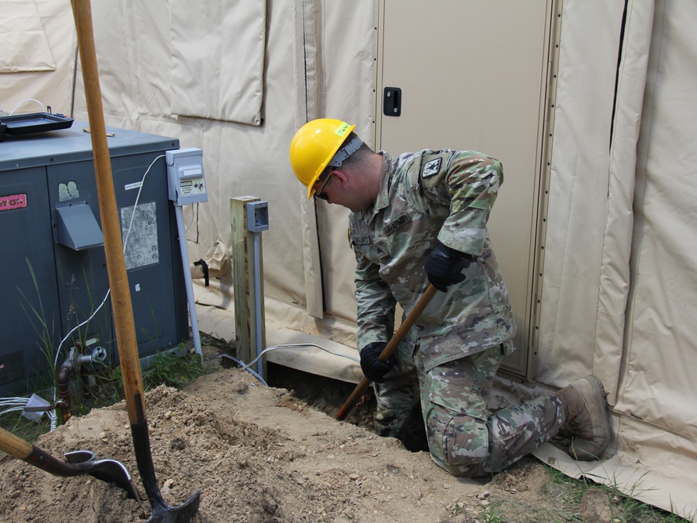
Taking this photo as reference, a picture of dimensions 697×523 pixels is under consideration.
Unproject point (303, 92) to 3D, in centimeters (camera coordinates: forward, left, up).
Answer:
(414, 26, 100)

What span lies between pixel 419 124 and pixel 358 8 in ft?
2.46

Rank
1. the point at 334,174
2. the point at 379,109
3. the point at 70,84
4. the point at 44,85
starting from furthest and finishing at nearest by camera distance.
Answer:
the point at 44,85
the point at 70,84
the point at 379,109
the point at 334,174

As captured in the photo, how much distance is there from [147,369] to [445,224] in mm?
2091

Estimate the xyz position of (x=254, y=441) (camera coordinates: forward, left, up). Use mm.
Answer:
(3134, 422, -805)

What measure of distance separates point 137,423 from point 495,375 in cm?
202

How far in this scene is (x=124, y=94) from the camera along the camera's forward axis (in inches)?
227

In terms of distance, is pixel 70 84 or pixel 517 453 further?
pixel 70 84

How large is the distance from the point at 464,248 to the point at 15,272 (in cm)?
220

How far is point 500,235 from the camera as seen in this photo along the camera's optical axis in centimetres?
343

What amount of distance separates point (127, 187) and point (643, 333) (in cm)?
266

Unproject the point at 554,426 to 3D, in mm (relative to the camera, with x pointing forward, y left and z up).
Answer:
(3173, -936, -747)

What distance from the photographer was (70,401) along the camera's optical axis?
3.58 m

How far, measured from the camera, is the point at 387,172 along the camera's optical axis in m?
3.14

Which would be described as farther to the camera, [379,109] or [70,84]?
[70,84]

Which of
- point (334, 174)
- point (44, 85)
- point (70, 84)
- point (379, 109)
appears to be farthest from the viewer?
point (44, 85)

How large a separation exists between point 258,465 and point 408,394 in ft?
3.96

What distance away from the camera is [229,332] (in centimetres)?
489

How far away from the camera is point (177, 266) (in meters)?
4.10

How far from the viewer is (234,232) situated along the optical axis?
409 centimetres

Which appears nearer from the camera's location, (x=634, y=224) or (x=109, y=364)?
(x=634, y=224)

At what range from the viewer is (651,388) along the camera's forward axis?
3.07 m

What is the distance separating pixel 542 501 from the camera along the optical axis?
2.92 m
